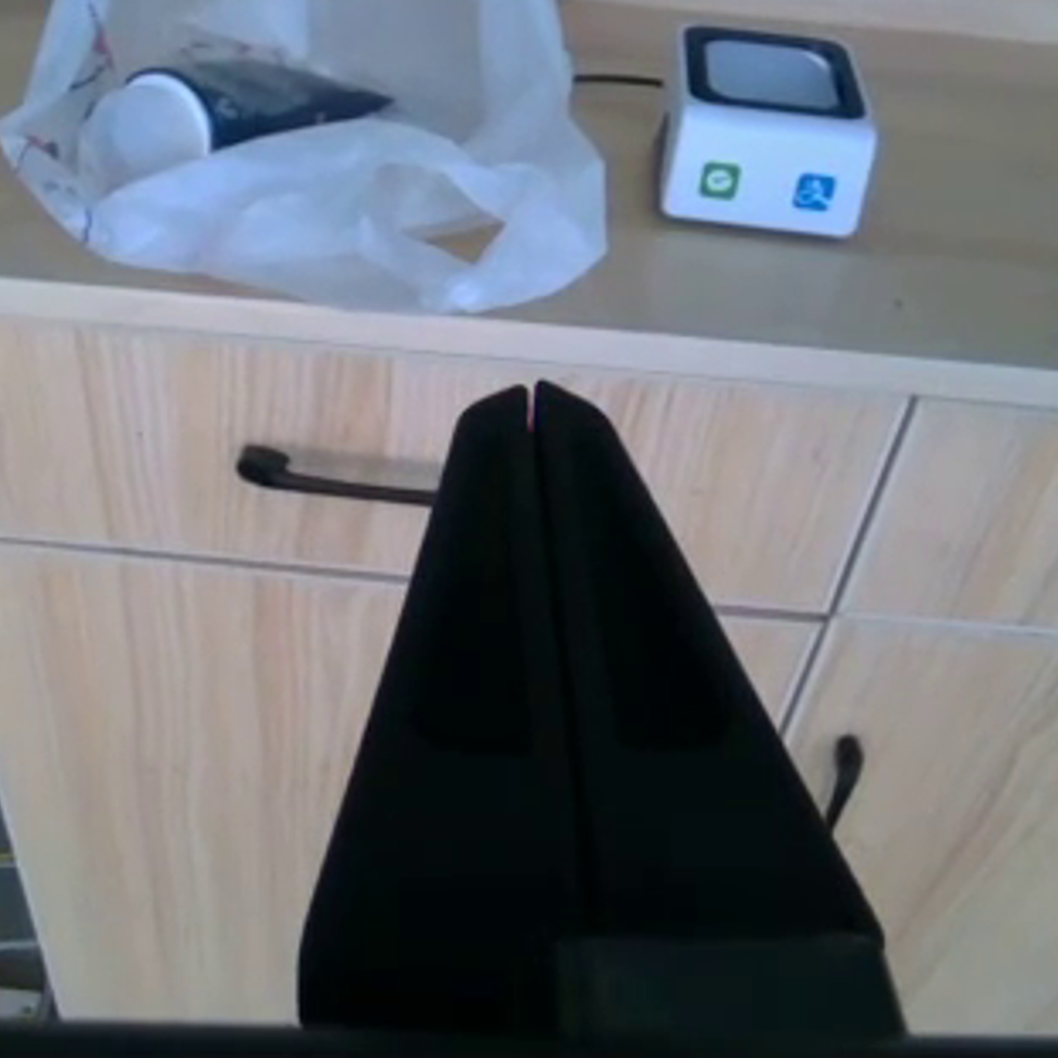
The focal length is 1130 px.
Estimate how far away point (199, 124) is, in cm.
50.7
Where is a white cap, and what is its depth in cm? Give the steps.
Location: (147, 134)
Edges: (82, 149), (200, 105)
Span in the image = sqrt((200 - 82)^2 + (149 - 105)^2) = 126 px
Physical span ≈ 5.6 cm
Depth = focal length * physical span / span in the image = 1130 * 5.6 / 126 = 50.2 cm
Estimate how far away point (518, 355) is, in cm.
47.0
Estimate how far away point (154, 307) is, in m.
0.463
